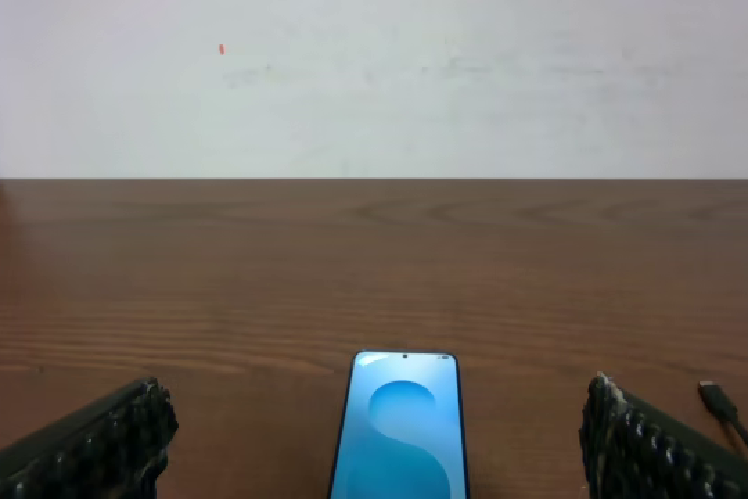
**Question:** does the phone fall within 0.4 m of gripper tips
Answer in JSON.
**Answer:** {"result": true}

